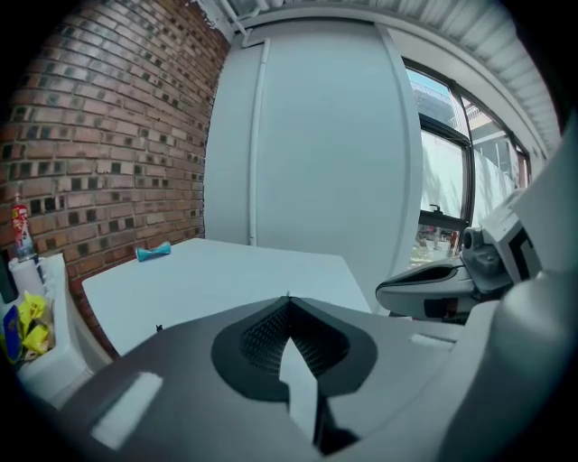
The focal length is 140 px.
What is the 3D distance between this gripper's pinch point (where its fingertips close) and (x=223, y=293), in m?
0.262

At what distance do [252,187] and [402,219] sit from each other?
0.877 meters

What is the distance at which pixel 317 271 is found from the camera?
0.439m

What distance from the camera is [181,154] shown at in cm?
61.3

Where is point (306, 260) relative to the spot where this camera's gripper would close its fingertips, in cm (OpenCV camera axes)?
(6.4, 6.5, 41.2)

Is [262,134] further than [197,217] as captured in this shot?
No

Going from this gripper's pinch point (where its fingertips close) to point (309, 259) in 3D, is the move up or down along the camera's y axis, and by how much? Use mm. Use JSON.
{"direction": "down", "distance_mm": 64}

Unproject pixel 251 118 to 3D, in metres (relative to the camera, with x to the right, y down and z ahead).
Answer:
(-0.229, -0.697, 0.693)

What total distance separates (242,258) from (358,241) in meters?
0.613

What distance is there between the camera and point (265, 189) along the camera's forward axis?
30.04 inches

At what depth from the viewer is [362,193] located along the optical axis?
0.666 m

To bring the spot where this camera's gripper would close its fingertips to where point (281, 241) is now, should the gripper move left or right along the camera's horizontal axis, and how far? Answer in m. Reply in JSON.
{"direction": "left", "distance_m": 0.049}

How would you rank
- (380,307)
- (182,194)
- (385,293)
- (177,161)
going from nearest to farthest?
1. (385,293)
2. (177,161)
3. (182,194)
4. (380,307)

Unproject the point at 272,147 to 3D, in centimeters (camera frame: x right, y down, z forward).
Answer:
(-9.2, -47.7, 71.0)

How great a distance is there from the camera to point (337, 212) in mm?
711

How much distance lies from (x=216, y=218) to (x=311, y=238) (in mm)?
640

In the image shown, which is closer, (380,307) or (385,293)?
(385,293)

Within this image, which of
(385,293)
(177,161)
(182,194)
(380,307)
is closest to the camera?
(385,293)

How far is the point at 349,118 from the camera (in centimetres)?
59.7

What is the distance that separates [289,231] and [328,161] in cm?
44.2

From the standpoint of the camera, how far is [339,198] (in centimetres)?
69.5

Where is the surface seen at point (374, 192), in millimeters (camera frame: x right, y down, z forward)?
(465, -204, 652)

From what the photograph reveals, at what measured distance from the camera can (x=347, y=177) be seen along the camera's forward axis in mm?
667

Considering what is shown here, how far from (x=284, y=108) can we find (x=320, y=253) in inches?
34.99

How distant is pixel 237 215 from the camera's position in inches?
32.44

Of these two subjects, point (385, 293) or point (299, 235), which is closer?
point (385, 293)

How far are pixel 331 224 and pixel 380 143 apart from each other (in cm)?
53.7
